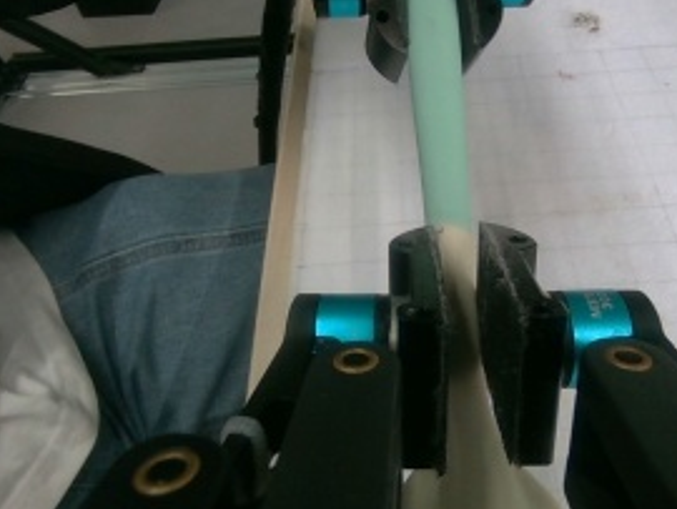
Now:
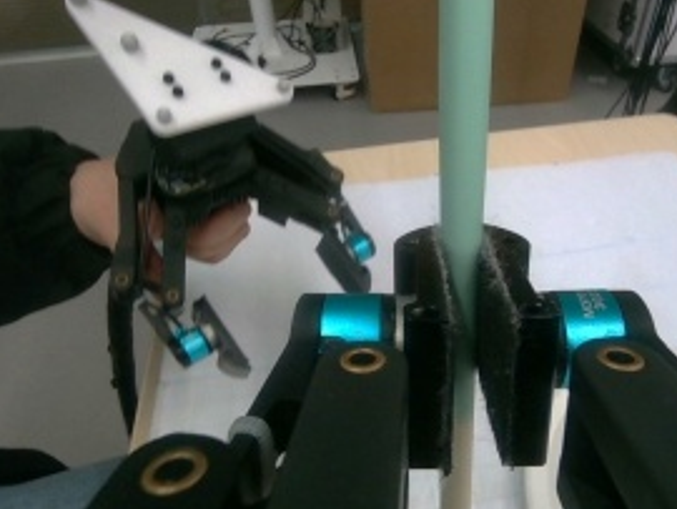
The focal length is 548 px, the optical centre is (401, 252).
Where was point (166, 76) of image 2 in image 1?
out of view
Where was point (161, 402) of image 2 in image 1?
[317, 86]
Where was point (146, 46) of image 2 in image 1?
out of view
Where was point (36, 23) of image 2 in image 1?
out of view
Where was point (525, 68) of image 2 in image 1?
out of view
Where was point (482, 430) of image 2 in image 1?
out of view
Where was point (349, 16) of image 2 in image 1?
out of view
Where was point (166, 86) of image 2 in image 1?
out of view
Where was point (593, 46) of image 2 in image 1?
out of view
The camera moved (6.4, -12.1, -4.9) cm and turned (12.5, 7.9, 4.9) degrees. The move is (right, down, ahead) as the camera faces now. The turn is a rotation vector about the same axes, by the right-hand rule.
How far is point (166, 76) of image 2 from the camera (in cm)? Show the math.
In image 1: out of view, so can't triangulate
Depth by eye ≈ 21.7 cm
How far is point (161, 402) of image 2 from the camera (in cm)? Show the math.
In image 1: (317, 86)
Lens distortion: small
With the camera's turn undone = (317, 86) rotated by (-12.5, -7.9, -4.9) degrees = (233, 218)
Shift in y = 218 - 402 = -184 px
Pixels from centre = 218 - 252 = -34 px
Depth = (focal length × move down - pixels from centre × move ahead) / shift = (548 × (-12.1) - (-34) × (-4.9)) / (-184) = (-6630.8 - 166.6) / (-184) = -6797.4 / (-184) = 36.9 cm
